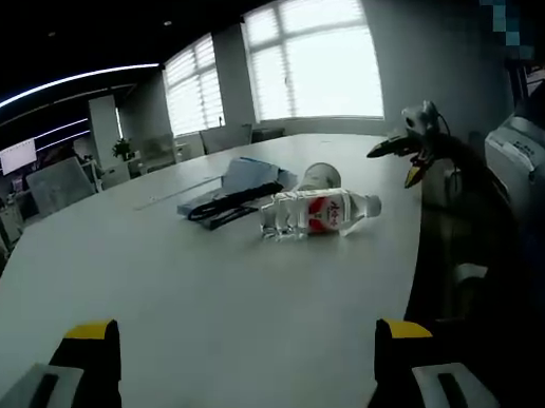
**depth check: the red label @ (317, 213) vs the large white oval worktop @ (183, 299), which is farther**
The red label is deeper.

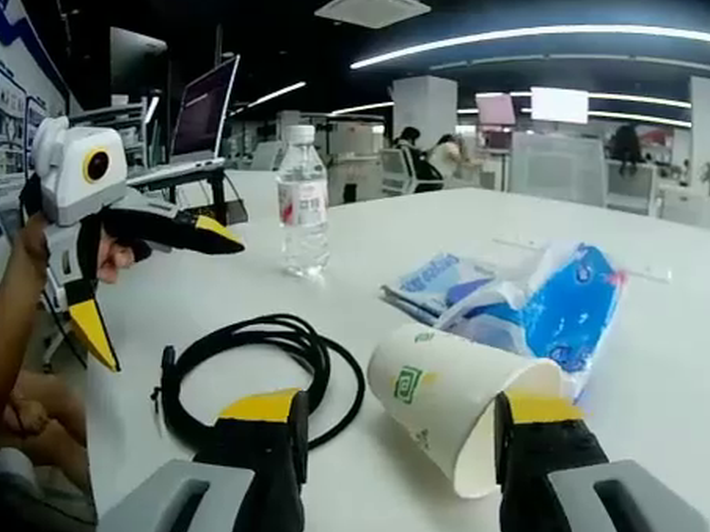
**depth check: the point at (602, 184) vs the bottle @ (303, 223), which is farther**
The point at (602, 184) is deeper.

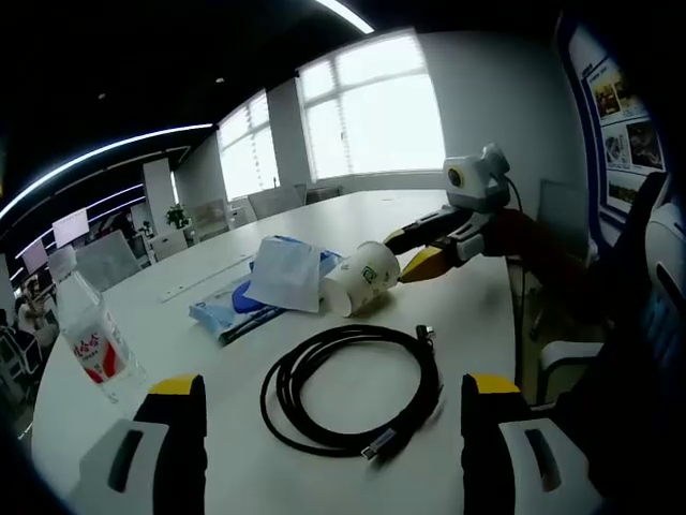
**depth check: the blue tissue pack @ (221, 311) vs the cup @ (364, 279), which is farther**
The blue tissue pack is deeper.

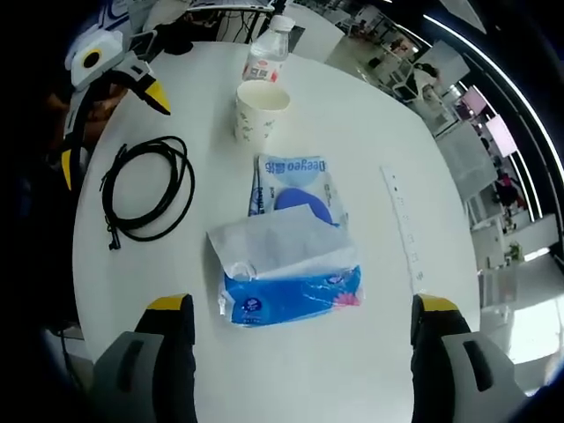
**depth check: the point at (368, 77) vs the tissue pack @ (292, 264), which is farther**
The point at (368, 77) is deeper.

